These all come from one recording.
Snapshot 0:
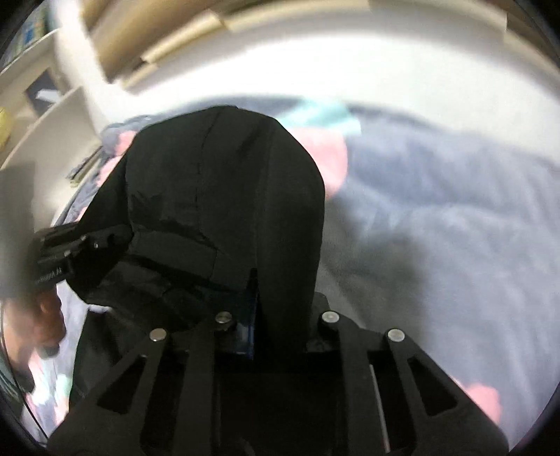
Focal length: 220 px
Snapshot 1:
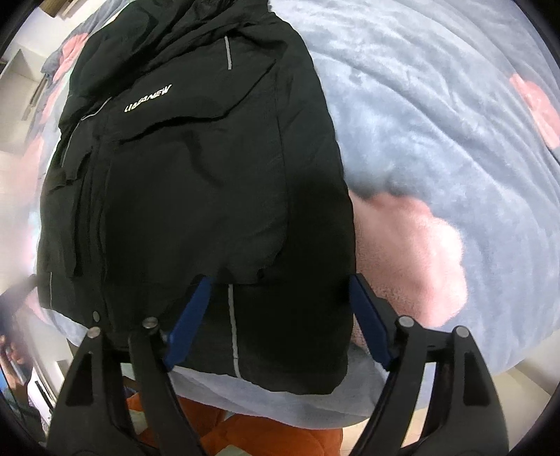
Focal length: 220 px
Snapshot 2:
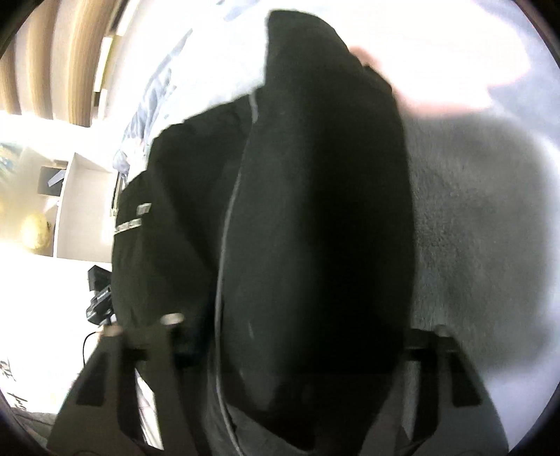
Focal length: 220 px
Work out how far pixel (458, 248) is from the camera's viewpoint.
6.2 cm
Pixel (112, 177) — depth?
91.9 cm
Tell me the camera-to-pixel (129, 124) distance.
64.9 cm
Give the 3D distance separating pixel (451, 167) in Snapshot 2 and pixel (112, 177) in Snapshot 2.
134.0 cm
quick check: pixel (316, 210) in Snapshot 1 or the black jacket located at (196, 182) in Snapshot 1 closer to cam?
pixel (316, 210) in Snapshot 1
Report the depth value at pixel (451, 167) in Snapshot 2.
6.4 cm
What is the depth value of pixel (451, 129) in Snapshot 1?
12.0 cm
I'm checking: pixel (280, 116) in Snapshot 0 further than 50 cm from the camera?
no
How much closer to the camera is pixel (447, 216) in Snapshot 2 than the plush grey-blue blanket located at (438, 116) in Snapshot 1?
6.0 cm
